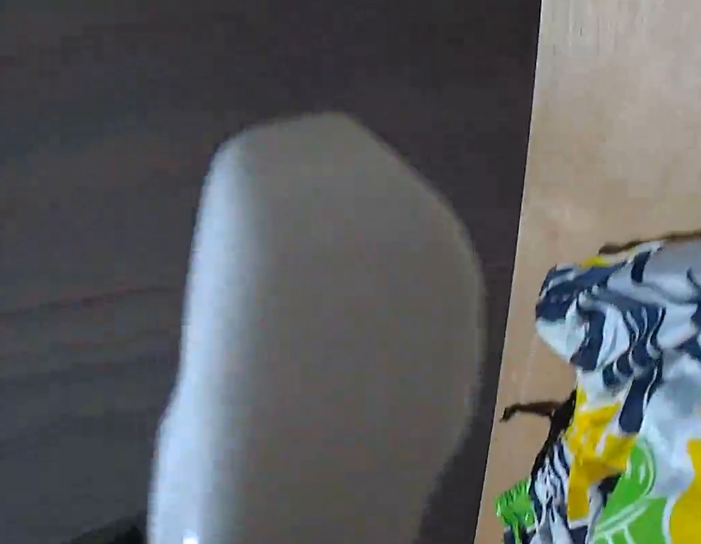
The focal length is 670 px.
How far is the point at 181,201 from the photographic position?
44.91 inches

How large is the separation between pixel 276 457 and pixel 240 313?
1.7cm

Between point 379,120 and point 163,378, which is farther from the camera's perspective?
point 163,378

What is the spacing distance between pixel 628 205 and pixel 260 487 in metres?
0.307

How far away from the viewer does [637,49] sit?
0.303 m

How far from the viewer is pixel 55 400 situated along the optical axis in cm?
136.2

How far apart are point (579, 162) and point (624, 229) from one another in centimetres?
5.1

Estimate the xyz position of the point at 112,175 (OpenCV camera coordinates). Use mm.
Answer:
(-396, -167, 1087)

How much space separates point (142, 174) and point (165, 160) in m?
0.049

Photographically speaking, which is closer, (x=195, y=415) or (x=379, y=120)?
(x=195, y=415)

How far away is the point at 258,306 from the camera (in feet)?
0.246

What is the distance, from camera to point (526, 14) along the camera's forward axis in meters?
1.061

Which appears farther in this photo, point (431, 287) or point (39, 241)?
point (39, 241)

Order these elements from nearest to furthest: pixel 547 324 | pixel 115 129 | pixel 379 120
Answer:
pixel 547 324
pixel 115 129
pixel 379 120

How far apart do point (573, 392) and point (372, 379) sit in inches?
14.59

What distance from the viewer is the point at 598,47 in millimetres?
333

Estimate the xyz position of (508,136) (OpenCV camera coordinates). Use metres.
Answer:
(0.277, -0.236, 1.188)

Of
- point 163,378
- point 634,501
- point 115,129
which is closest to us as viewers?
point 634,501

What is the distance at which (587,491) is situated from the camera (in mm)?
355

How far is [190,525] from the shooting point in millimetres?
73

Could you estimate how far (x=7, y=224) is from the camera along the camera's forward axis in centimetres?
109.7

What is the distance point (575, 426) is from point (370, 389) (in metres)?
0.343

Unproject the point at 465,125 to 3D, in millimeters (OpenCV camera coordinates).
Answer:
(199, -250, 1159)
